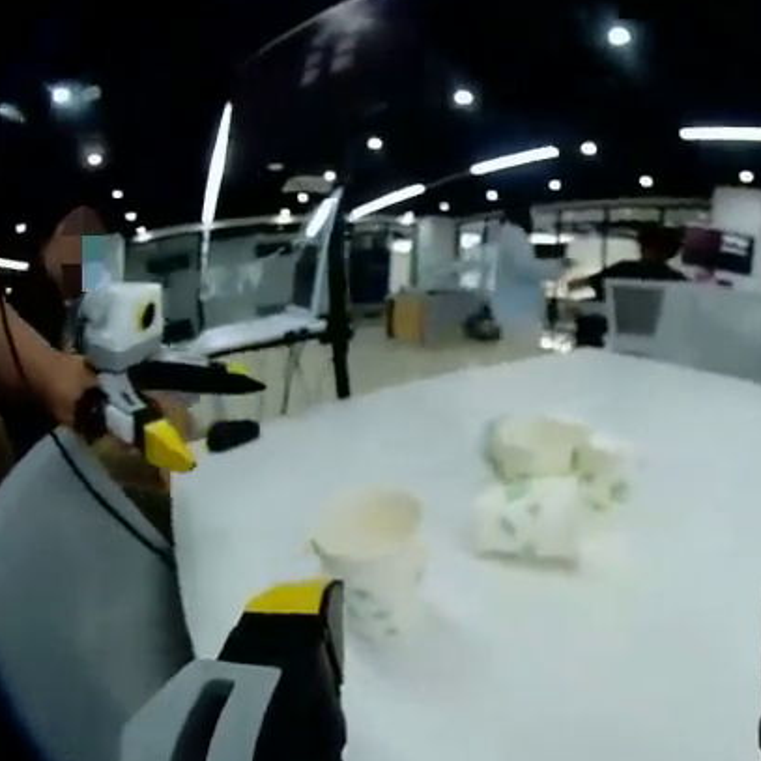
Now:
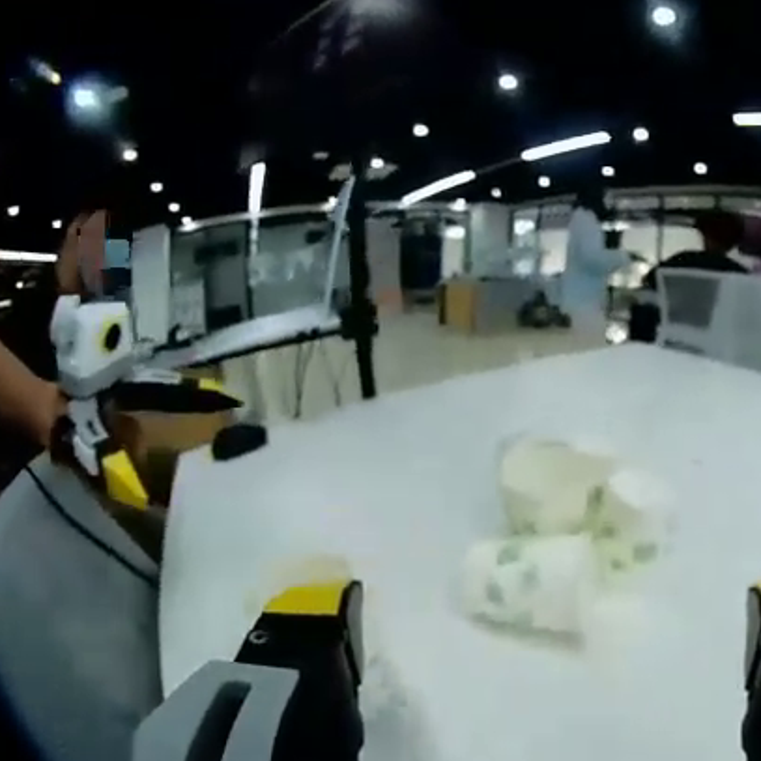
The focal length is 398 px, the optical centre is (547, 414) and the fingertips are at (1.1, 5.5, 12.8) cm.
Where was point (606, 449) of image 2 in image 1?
[582, 423]
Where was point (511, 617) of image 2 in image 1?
[518, 548]
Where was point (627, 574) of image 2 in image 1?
[606, 514]
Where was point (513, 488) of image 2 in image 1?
[513, 445]
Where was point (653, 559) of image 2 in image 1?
[625, 499]
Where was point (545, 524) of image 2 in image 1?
[538, 472]
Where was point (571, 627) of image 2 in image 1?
[568, 554]
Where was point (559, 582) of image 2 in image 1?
[556, 517]
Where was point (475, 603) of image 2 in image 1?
[486, 539]
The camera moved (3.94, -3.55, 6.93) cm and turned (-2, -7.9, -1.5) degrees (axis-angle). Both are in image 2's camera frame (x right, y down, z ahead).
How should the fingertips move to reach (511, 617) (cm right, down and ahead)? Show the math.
Same point in image 1: (518, 548)
Lens distortion: too large to triangulate
Depth ≈ 22.7 cm
Right of the camera ≈ -2.3 cm
Down from the camera ≈ 12.9 cm
From the fingertips = (right, down, depth) - fingertips = (-2.3, 12.9, 22.7) - (1.1, 5.5, 12.8) = (-3.4, 7.4, 9.9) cm
Is that point where the fingertips would close? no
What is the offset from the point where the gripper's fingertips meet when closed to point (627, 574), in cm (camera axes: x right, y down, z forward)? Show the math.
Same point in image 1: (606, 514)
Lens distortion: too large to triangulate
Depth ≈ 26.2 cm
Right of the camera ≈ 5.7 cm
Down from the camera ≈ 11.4 cm
From the fingertips = (right, down, depth) - fingertips = (5.7, 11.4, 26.2) - (1.1, 5.5, 12.8) = (4.6, 5.9, 13.4) cm
Is that point where the fingertips would close? no
